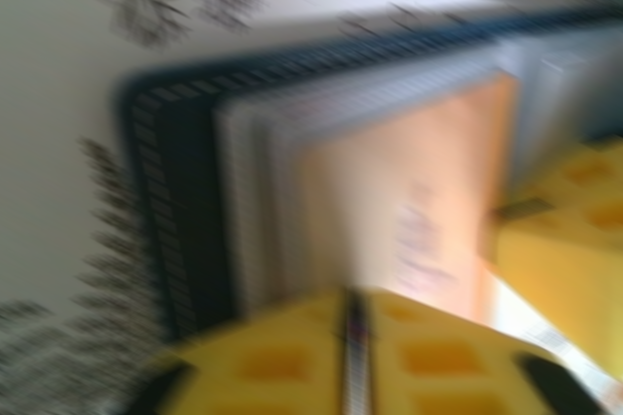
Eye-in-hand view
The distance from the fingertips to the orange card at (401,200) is 2.4 cm.
